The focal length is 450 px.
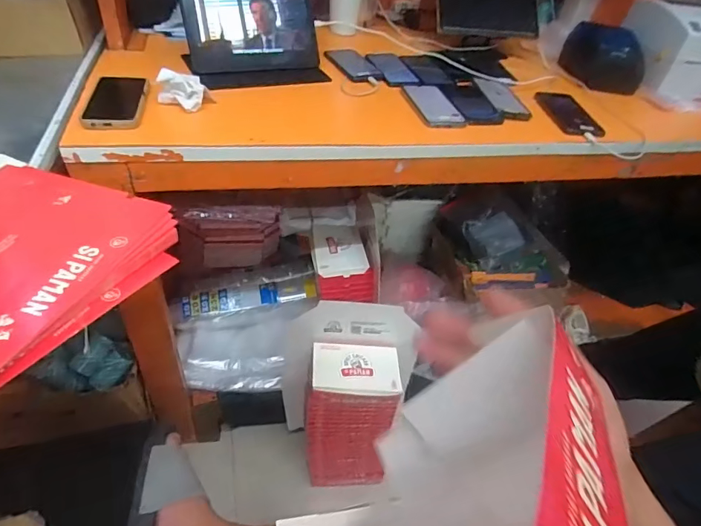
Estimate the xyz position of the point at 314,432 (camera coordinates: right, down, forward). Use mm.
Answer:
(-75, 353, 943)

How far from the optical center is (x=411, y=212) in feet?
4.927

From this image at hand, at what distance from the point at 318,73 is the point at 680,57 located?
2.537 ft

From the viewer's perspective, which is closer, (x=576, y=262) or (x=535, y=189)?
(x=535, y=189)

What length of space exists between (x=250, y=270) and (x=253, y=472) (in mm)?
513

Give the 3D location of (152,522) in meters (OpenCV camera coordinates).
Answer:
(-0.231, 0.303, 0.527)

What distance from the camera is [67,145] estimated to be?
62.0 centimetres

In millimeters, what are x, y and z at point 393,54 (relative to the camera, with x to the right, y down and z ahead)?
(100, -480, 1041)

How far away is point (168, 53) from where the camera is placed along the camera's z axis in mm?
909

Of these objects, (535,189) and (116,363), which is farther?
(535,189)

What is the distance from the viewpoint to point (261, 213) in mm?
1237

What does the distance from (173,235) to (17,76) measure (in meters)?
0.553

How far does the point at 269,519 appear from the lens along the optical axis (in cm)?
107.5

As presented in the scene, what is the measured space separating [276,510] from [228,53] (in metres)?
1.018

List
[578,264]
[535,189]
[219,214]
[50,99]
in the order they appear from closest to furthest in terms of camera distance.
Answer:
[50,99] → [219,214] → [535,189] → [578,264]

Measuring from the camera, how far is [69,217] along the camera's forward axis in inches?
19.23

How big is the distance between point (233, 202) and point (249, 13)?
18.87 inches

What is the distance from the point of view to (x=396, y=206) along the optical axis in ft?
4.924

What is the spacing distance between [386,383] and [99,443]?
605mm

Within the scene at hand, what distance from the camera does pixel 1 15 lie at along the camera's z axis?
783 mm

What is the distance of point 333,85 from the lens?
87.9 cm

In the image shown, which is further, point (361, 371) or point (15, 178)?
point (361, 371)

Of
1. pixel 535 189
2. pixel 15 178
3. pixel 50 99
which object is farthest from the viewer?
pixel 535 189
